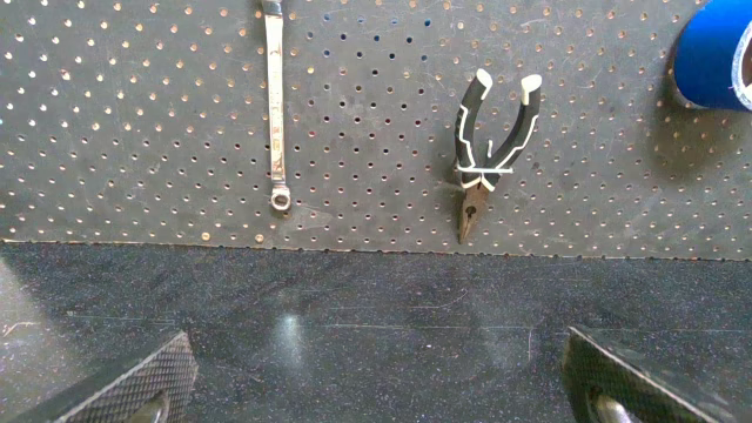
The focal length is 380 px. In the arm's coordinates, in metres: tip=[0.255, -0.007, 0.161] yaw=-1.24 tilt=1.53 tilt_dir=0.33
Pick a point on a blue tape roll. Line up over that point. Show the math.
Blue tape roll: pixel (713, 51)
Where the gripper would land: below the picture
Error right in the picture ≈ 0.240 m
Error up in the picture ≈ 0.255 m
Picture right, in the arm's axes = (cos(yaw), sin(yaw)) = (cos(-1.24), sin(-1.24)) = (0.325, -0.946)
Picture up, in the arm's axes = (-sin(yaw), cos(yaw)) = (0.946, 0.325)
Move = error right × picture right + error up × picture up = 0.240 × (0.325, -0.946) + 0.255 × (0.946, 0.325) = (0.319, -0.144) m
New position = tip + move = (0.255, -0.007) + (0.319, -0.144) = (0.574, -0.151) m
Length of the move = √(0.319² + (-0.144)²) = 0.350 m
Already lined up (within 0.02 m)? 0.350 ≥ 0.02, so no
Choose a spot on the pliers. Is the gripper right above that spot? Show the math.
Pliers: pixel (482, 168)
Where the gripper would land: below the picture
Error right in the picture ≈ 0.083 m
Error up in the picture ≈ 0.230 m
Picture right, in the arm's axes = (cos(yaw), sin(yaw)) = (cos(-1.24), sin(-1.24)) = (0.325, -0.946)
Picture up, in the arm's axes = (-sin(yaw), cos(yaw)) = (0.946, 0.325)
Move = error right × picture right + error up × picture up = 0.083 × (0.325, -0.946) + 0.230 × (0.946, 0.325) = (0.245, -0.004) m
New position = tip + move = (0.255, -0.007) + (0.245, -0.004) = (0.500, -0.011) m
Length of the move = √(0.245² + (-0.004)²) = 0.245 m
Lined up (within 0.02 m)? 0.245 ≥ 0.02, so no
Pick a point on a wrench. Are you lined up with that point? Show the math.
Wrench: pixel (275, 101)
Where the gripper would land: below the picture
Error right in the picture ≈ -0.092 m
Error up in the picture ≈ 0.248 m
Picture right, in the arm's axes = (cos(yaw), sin(yaw)) = (cos(-1.24), sin(-1.24)) = (0.325, -0.946)
Picture up, in the arm's axes = (-sin(yaw), cos(yaw)) = (0.946, 0.325)
Move = error right × picture right + error up × picture up = -0.092 × (0.325, -0.946) + 0.248 × (0.946, 0.325) = (0.205, 0.168) m
New position = tip + move = (0.255, -0.007) + (0.205, 0.168) = (0.460, 0.161) m
Length of the move = √(0.205² + 0.168²) = 0.265 m
Lined up (within 0.02 m)? 0.265 ≥ 0.02, so no
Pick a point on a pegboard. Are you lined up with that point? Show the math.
Pegboard: pixel (134, 128)
Where the gripper would land: below the picture
Error right in the picture ≈ -0.215 m
Error up in the picture ≈ 0.241 m
Picture right, in the arm's axes = (cos(yaw), sin(yaw)) = (cos(-1.24), sin(-1.24)) = (0.325, -0.946)
Picture up, in the arm's axes = (-sin(yaw), cos(yaw)) = (0.946, 0.325)
Move = error right × picture right + error up × picture up = -0.215 × (0.325, -0.946) + 0.241 × (0.946, 0.325) = (0.158, 0.282) m
New position = tip + move = (0.255, -0.007) + (0.158, 0.282) = (0.413, 0.275) m
Length of the move = √(0.158² + 0.282²) = 0.323 m
Lined up (within 0.02 m)? 0.323 ≥ 0.02, so no
